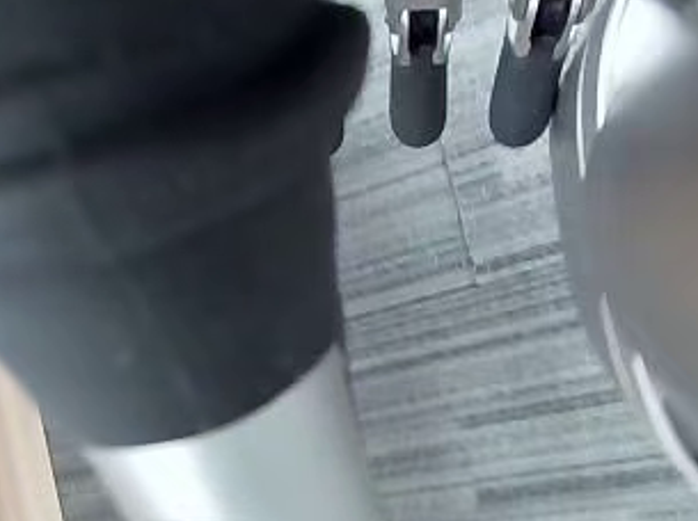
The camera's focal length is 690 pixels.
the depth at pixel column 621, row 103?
10.1 centimetres
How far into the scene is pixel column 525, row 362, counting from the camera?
61.1 centimetres
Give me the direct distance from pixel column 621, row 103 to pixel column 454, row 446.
57.5 centimetres
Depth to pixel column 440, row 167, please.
64.4 centimetres
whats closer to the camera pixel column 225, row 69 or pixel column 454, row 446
pixel column 225, row 69
